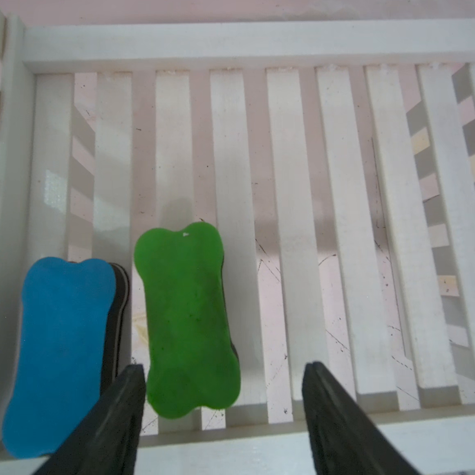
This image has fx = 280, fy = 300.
Q: Estimate how far from the lens the green eraser at x=185, y=320 is.
(A) 0.112 m
(B) 0.233 m
A: (A)
Q: Which is farther out, the blue eraser at x=61, y=354 or the white shelf at x=338, y=239?
(A) the white shelf
(B) the blue eraser
A: (A)
Q: Would the green eraser at x=185, y=320 go between two walls 0.015 m apart?
(A) No
(B) Yes
A: (A)
Q: what is distance between the green eraser at x=185, y=320 and the blue eraser at x=61, y=354
(A) 0.085 m
(B) 0.018 m
(C) 0.051 m
(D) 0.030 m
A: (C)
